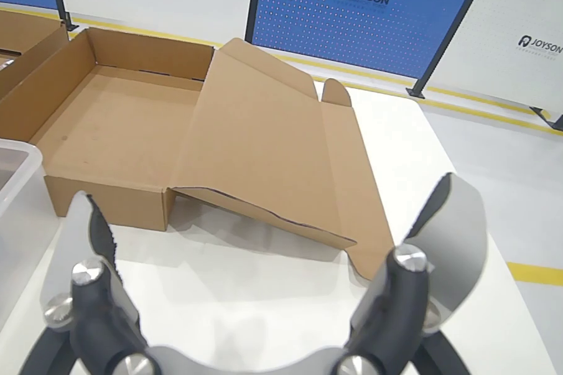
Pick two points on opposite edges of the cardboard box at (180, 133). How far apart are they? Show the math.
True size ≈ 48.4 cm
Endpoints: (6, 98), (371, 172)
Size in pixels = √((371 - 6)² + (172 - 98)²) = 372 px
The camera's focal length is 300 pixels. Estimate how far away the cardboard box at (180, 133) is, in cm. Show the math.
Distance = focal length × true size / size in pixels = 300 × 48.4 / 372 = 39.0 cm
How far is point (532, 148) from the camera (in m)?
2.179
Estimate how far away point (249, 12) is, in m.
2.250
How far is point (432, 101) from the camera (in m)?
2.437
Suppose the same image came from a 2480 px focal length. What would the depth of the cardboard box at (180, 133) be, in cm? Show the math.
Distance = focal length × true size / size in pixels = 2480 × 48.4 / 372 = 322.7 cm
